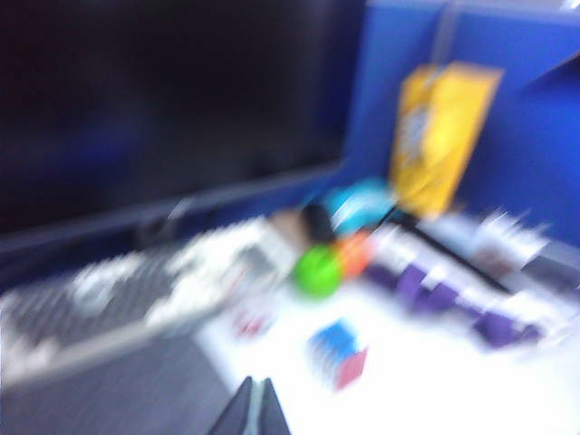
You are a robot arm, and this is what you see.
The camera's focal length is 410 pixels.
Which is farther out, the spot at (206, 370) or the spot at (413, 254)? the spot at (413, 254)
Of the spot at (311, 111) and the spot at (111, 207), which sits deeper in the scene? the spot at (311, 111)
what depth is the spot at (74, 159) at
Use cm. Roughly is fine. approx. 46 centimetres
